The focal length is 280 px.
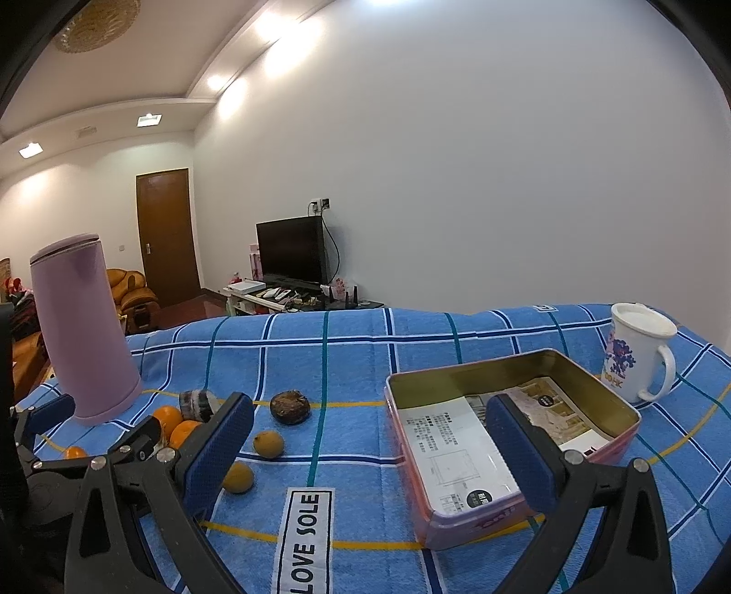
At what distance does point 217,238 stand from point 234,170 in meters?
0.999

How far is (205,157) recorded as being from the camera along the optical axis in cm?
295.8

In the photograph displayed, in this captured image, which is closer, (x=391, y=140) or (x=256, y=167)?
(x=391, y=140)

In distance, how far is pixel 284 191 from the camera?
79.09 inches

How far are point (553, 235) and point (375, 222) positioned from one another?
0.960 m

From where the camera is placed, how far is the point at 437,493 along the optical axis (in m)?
0.172

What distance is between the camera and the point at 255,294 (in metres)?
2.053

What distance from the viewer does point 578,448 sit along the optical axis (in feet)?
0.585

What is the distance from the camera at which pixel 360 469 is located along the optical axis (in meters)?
0.201

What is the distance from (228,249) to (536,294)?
3.121 metres

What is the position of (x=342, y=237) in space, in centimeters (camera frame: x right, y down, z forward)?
(-16.6, -49.4, 174.5)

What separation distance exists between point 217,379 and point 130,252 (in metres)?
4.359

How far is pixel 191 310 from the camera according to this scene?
3337 millimetres

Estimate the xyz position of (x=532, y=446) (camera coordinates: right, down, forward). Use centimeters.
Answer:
(5.2, 4.1, 7.0)

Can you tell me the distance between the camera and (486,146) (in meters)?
1.022

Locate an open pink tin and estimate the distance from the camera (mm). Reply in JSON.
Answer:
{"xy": [455, 455], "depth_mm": 205}

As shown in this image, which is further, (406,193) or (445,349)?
(406,193)

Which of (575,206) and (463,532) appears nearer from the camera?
(463,532)

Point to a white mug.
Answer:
(640,352)
